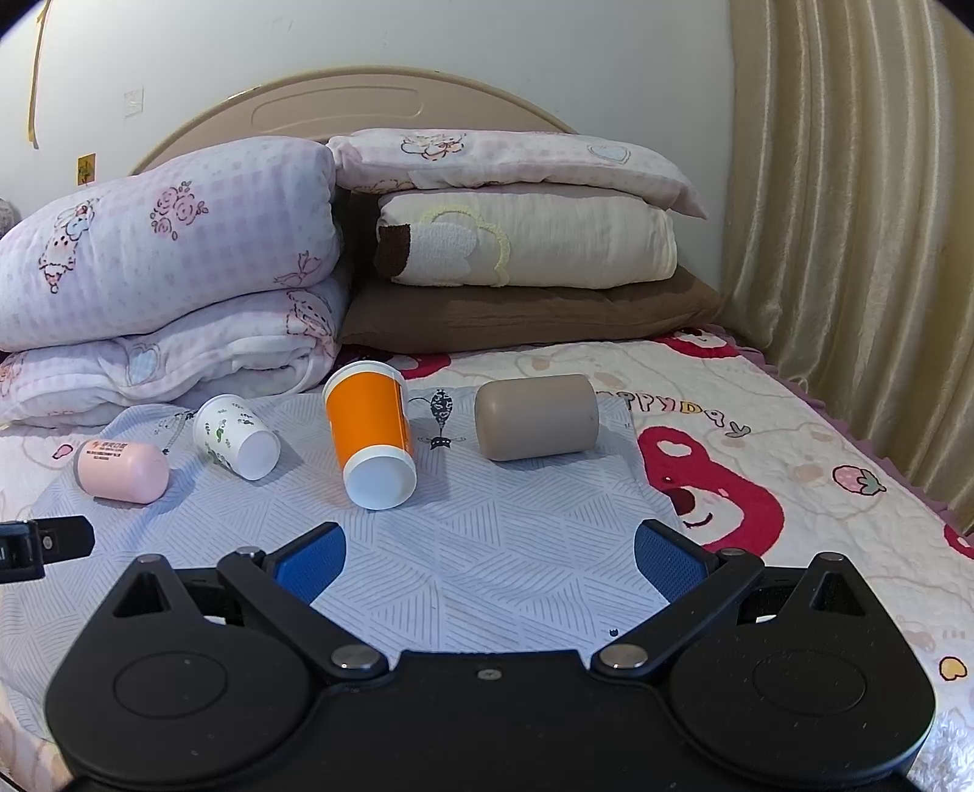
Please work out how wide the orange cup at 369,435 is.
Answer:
6.9 cm
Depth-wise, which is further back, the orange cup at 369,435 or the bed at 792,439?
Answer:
the bed
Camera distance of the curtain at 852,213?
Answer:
67.1 cm
